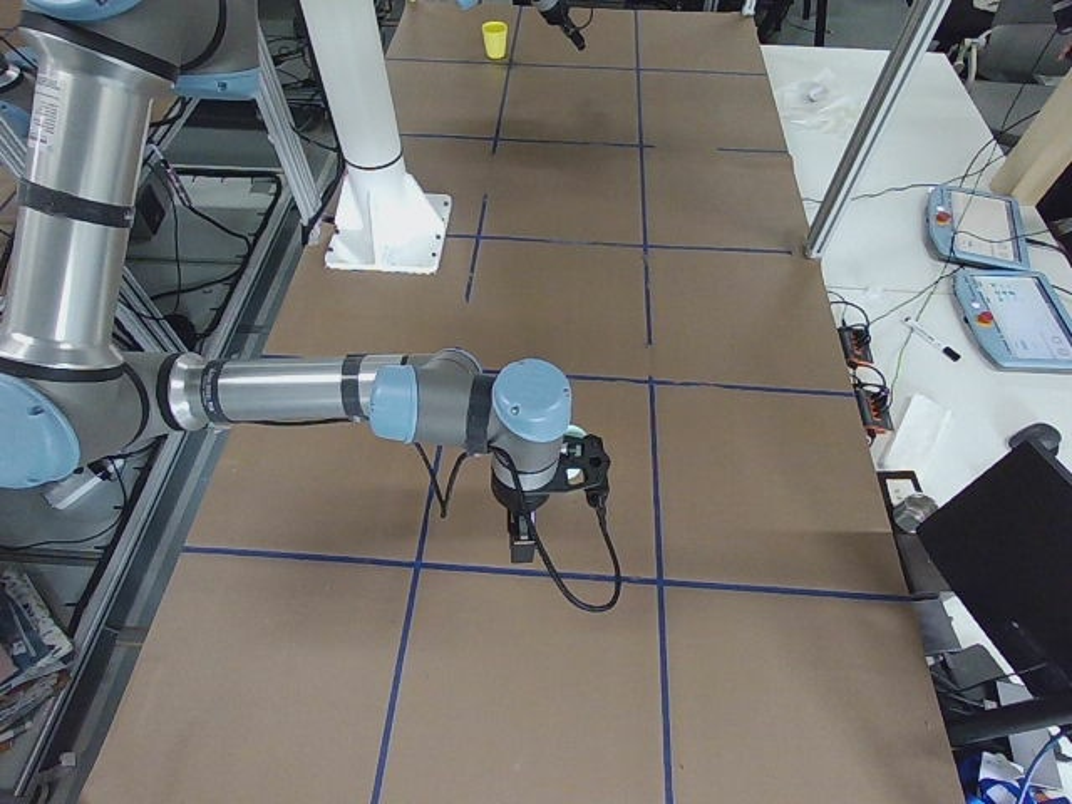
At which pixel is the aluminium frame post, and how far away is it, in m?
(920, 30), 1.017 m
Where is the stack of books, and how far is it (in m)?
(36, 650), 1.523 m
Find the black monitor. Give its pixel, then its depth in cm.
(1007, 540), 82.1 cm
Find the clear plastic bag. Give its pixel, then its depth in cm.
(818, 104), 194.9 cm
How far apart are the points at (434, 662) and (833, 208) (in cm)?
118.6
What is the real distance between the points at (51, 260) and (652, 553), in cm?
88.1
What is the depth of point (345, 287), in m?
1.387
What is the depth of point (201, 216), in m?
2.565
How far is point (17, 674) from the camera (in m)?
1.481
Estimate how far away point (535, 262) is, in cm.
143.2
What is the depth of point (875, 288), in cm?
151.2
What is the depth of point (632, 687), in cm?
91.7
